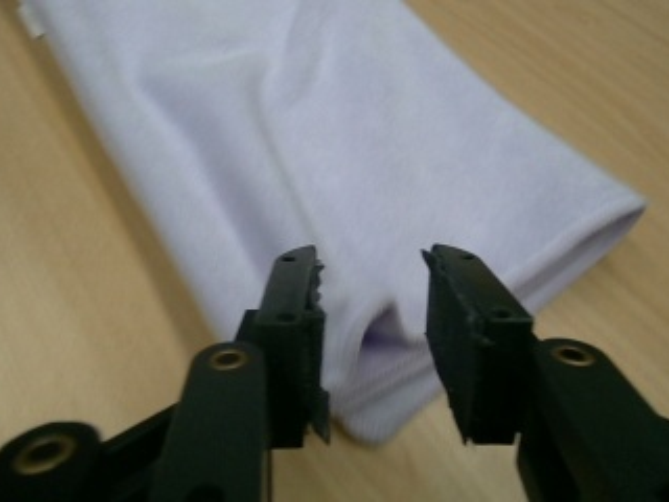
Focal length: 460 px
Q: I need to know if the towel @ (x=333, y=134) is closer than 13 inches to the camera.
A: yes
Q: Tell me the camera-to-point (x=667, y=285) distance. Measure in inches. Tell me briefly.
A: The camera is separated from point (x=667, y=285) by 8.6 inches.
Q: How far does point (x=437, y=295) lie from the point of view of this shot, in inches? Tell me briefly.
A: From where the picture was taken, point (x=437, y=295) is about 3.6 inches away.
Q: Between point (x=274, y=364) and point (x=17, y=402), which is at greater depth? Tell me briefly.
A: Ranking point (x=274, y=364) and point (x=17, y=402) by depth, the farther comes out as point (x=17, y=402).
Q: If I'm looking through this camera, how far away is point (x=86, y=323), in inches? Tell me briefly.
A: From the viewpoint of this photo, point (x=86, y=323) is 6.6 inches away.
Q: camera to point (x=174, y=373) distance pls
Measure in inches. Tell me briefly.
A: Looking through the camera, point (x=174, y=373) is about 6.5 inches away.
